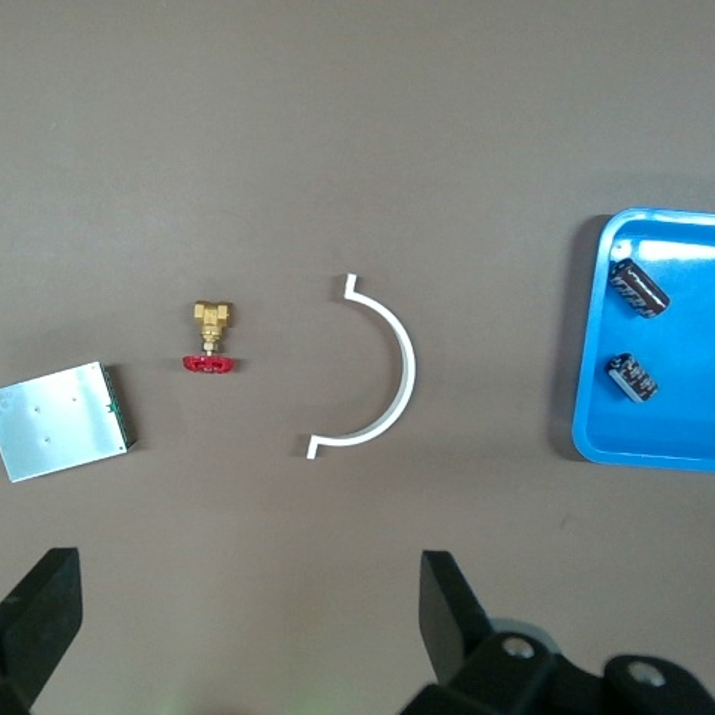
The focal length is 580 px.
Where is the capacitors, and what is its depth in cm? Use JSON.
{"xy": [632, 376], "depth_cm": 58.9}
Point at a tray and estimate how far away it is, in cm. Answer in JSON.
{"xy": [699, 341], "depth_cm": 61.4}
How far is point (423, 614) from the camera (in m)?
0.147
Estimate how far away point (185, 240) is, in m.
0.603
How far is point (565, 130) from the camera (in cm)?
58.8
